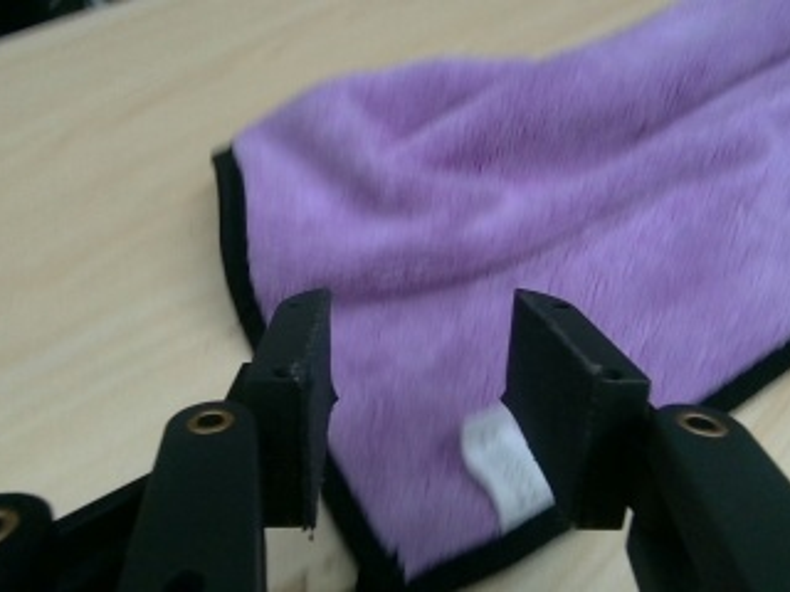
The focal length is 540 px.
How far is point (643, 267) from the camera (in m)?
0.193
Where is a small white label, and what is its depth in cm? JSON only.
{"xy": [497, 455], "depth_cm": 15.7}
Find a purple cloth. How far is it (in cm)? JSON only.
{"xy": [650, 176], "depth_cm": 21.5}
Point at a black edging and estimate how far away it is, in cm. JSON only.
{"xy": [472, 566], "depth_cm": 14.0}
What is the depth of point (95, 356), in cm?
18.2
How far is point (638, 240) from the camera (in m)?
0.201
